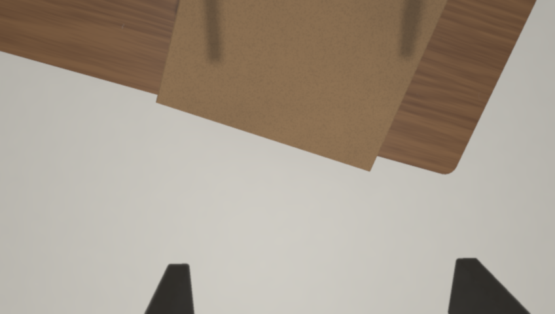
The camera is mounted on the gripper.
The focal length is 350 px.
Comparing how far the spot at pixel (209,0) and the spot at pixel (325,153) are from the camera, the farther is the spot at pixel (325,153).
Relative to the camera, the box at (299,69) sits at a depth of 6.7 inches.
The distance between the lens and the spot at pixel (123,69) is 8.9 inches.
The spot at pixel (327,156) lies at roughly 7.3 inches from the camera.
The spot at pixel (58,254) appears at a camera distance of 10.7 inches.
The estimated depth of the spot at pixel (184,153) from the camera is 9.7 inches.
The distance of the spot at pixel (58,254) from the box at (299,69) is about 9.4 inches.
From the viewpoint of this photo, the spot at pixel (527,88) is 9.4 inches away.
